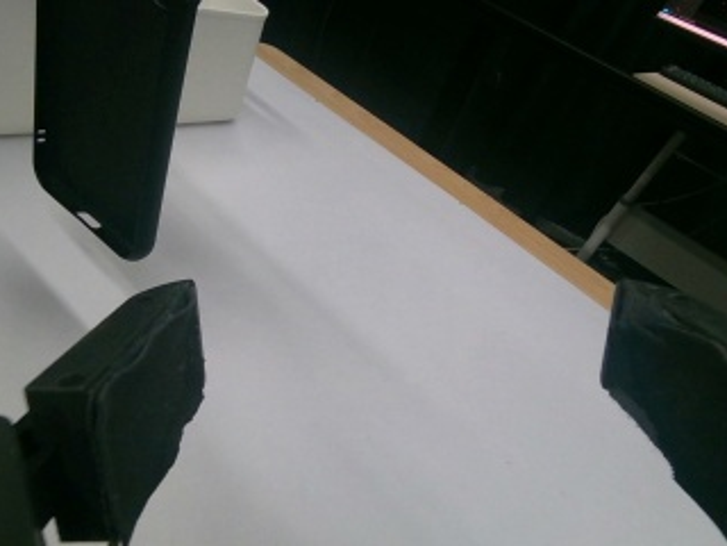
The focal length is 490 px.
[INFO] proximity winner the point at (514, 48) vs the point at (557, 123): point at (514, 48)
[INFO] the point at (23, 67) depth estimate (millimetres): 287
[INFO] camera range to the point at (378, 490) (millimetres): 219
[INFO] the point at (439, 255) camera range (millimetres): 383
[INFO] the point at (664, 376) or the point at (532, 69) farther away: point at (532, 69)
